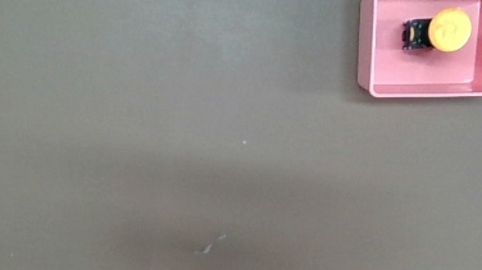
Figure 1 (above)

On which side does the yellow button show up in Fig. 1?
right
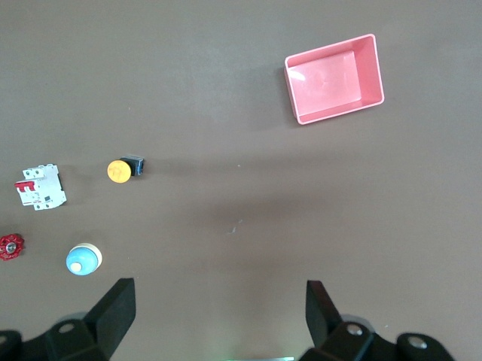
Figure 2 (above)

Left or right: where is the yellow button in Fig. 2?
left
